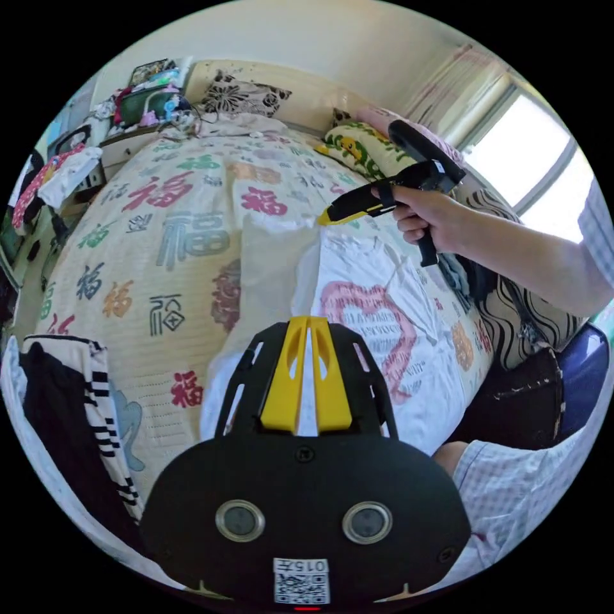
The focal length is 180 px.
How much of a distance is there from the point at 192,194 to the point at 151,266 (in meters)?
0.271

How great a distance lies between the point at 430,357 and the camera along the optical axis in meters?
0.420

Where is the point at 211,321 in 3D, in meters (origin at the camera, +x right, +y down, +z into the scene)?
(-0.162, 0.013, 0.269)

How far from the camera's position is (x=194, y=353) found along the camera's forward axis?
23.8 cm

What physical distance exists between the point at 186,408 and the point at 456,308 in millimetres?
976

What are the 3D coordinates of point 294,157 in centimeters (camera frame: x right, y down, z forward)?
(-8.1, -81.2, 72.4)

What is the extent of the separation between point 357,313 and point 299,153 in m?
1.025

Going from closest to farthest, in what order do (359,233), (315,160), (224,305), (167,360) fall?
(167,360), (224,305), (359,233), (315,160)

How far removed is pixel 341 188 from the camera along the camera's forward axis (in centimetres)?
69.8

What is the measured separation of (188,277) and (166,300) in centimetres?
5.9

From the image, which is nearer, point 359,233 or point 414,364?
point 414,364

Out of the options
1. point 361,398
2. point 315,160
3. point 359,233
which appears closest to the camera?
point 361,398

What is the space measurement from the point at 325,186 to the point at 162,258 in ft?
2.210

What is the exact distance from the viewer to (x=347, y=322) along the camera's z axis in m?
0.372

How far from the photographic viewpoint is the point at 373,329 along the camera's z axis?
386 mm

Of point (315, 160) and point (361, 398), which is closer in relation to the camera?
point (361, 398)

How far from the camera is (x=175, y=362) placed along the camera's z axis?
0.220m

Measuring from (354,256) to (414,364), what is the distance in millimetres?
326

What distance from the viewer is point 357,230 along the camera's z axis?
556 millimetres

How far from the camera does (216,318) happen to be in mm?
275

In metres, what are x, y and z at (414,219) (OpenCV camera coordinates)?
(0.130, -0.118, 0.185)

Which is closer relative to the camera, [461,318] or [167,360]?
[167,360]

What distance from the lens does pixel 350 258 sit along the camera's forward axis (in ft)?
1.540
